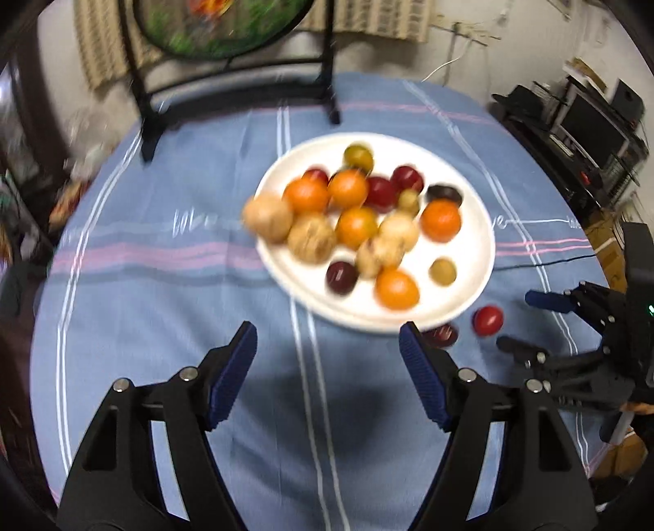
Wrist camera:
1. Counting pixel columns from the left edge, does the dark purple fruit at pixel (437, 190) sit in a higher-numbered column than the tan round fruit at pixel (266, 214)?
yes
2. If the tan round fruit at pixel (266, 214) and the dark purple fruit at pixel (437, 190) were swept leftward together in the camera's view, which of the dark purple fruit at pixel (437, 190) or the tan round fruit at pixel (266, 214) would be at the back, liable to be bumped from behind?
the dark purple fruit
